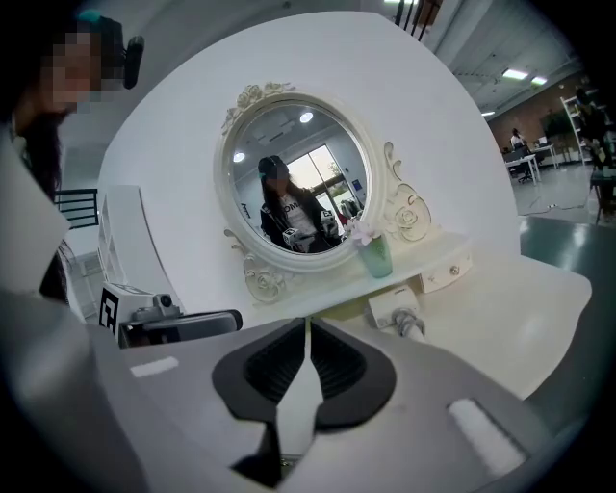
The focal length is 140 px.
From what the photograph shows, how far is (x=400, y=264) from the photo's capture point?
13.90 inches

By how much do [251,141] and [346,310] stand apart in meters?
0.65

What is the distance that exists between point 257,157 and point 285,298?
1.669 ft

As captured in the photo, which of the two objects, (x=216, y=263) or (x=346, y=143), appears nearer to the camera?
(x=346, y=143)

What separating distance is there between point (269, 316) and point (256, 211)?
35.9 centimetres

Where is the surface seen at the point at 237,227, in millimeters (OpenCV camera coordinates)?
(-241, -61, 462)

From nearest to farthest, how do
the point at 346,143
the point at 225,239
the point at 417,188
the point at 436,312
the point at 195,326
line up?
the point at 195,326
the point at 436,312
the point at 417,188
the point at 346,143
the point at 225,239

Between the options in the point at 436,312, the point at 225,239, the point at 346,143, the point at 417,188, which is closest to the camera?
the point at 436,312

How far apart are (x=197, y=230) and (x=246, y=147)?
405 mm

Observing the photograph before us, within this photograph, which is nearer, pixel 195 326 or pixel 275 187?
pixel 195 326

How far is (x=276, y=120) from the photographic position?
16.27 inches

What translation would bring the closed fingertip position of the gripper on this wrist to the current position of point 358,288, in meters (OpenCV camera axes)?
(0.141, 0.061, 0.261)

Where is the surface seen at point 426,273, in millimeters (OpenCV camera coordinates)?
(292, 69, 296)

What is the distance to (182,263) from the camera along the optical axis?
0.63m

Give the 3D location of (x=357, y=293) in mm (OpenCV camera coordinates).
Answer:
(126, 121, 349)

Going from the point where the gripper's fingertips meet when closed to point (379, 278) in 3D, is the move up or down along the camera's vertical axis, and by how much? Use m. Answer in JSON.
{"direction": "down", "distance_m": 0.032}

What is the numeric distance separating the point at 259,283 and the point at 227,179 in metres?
0.39

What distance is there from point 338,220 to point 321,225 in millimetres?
56

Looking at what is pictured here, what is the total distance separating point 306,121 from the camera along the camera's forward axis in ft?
1.33

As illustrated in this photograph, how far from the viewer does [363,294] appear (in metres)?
0.34

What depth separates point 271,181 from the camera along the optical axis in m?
0.47

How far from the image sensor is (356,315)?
384mm

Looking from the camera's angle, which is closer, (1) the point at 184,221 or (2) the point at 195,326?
(2) the point at 195,326

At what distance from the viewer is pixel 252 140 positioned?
438mm

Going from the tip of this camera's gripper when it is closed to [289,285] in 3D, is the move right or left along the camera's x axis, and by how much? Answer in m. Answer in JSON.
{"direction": "left", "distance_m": 0.057}

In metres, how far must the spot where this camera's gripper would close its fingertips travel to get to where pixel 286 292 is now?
0.40

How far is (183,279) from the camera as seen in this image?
654mm
